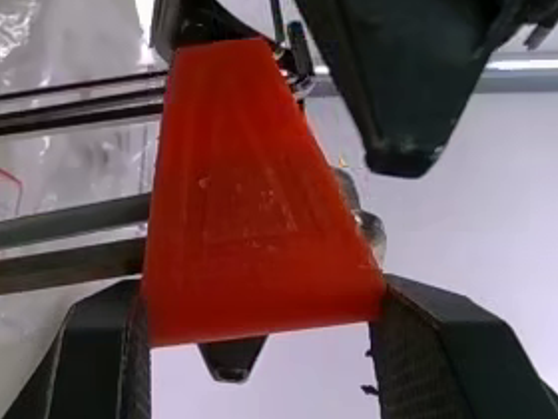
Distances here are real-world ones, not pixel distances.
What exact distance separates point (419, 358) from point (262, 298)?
20 millimetres

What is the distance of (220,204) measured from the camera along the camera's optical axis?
0.103 m

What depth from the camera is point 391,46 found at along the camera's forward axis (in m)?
0.085

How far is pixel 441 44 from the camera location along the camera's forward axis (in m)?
0.086

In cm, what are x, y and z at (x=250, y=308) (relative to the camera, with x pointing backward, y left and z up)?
(-9.2, 0.3, -1.1)

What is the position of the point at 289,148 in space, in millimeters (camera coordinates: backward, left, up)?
(-111, -1, 8)

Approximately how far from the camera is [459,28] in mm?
86

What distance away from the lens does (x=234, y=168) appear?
108mm

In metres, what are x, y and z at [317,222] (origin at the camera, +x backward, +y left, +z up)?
(-0.099, -0.005, -0.002)

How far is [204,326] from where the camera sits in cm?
9.3

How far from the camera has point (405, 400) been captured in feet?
0.277

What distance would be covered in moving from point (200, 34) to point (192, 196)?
0.063 m

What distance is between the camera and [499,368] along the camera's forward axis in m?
0.074

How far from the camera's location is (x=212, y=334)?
0.093 meters
